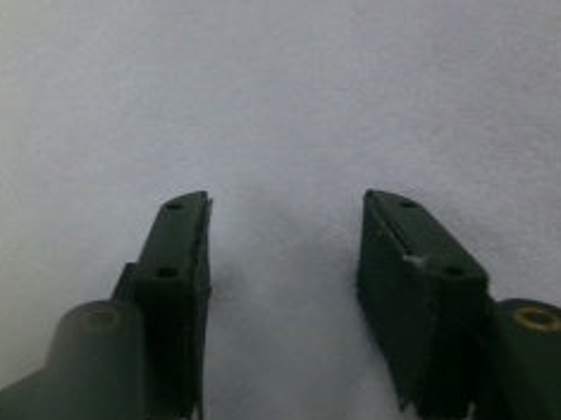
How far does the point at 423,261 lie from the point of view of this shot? The point at 423,261 sits about 7.6 cm away.
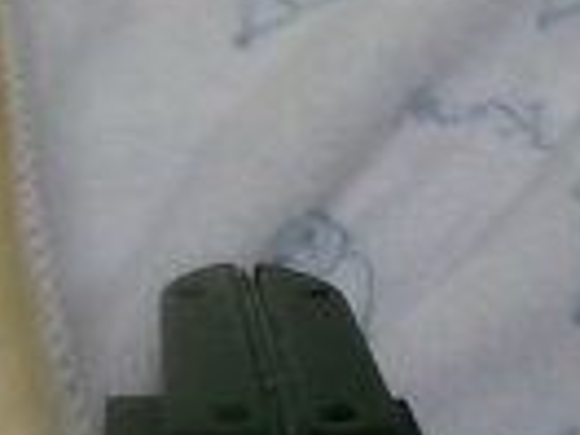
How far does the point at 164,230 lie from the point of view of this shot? The point at 164,230 sits about 10.8 cm away.
